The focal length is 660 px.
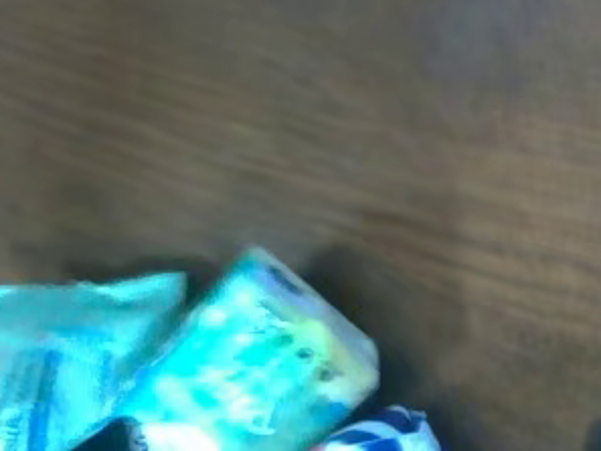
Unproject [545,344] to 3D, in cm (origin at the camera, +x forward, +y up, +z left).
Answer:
(18.4, -3.4, -7.1)

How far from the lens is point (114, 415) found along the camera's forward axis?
0.205 meters

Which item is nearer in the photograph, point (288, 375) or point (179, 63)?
point (288, 375)

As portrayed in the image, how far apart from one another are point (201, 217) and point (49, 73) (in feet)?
0.320

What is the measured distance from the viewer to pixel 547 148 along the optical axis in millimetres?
186

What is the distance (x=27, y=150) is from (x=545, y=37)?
210 millimetres

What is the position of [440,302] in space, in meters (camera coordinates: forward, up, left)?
(0.199, -0.024, -0.043)

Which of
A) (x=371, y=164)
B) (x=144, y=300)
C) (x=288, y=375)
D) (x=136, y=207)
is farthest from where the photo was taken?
(x=136, y=207)

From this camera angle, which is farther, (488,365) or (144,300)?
(144,300)

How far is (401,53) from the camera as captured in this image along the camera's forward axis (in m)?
0.207

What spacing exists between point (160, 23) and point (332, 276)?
11.8cm

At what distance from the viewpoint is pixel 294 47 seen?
0.739ft

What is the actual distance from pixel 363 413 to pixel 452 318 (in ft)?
0.139

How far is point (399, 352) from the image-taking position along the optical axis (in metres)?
0.205

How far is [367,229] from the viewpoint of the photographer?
0.692ft

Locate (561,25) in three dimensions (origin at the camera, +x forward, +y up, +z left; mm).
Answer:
(185, 59, -76)

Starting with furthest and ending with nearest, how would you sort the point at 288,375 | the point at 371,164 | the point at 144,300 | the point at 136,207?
the point at 136,207 → the point at 144,300 → the point at 371,164 → the point at 288,375

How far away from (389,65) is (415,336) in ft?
0.284

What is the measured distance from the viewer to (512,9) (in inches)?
7.53

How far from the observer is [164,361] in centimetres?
19.6

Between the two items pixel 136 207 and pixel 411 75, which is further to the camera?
pixel 136 207

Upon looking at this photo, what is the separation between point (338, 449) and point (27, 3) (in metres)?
0.231

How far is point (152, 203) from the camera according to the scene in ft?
0.824
